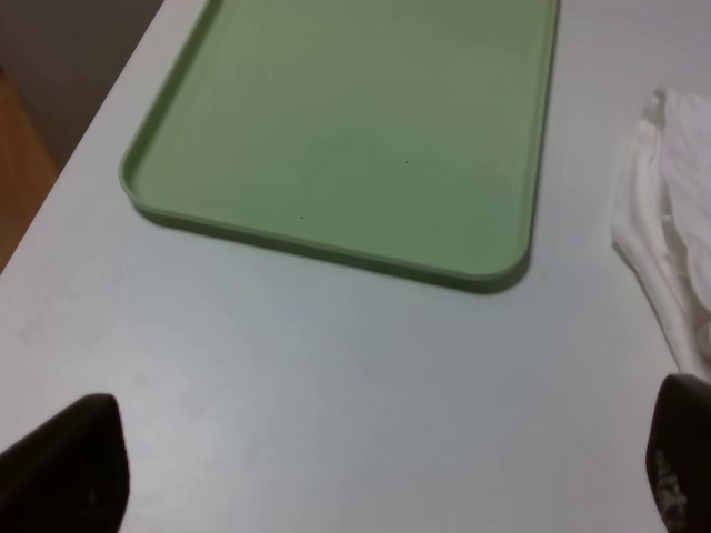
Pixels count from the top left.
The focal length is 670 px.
<question>Distance from camera: which is greater, point (374,78) or point (628,411)? Answer in a sentence.</question>
<answer>In terms of distance to the camera, between point (374,78) and point (628,411) the larger belongs to point (374,78).</answer>
<question>Distance from camera: which is greater, point (488,512) or point (630,280)? Answer in a sentence.</question>
<answer>In terms of distance to the camera, between point (488,512) and point (630,280) the larger belongs to point (630,280).</answer>
<question>Distance from camera: which is greater, point (529,383) or point (608,227)? Answer in a sentence.</question>
<answer>In terms of distance to the camera, between point (529,383) and point (608,227) the larger belongs to point (608,227).</answer>
<question>Can you tell how far point (478,328) is from the camera? Tell me briefly.</question>
<answer>Measured from the camera, point (478,328) is 38.8cm away.</answer>
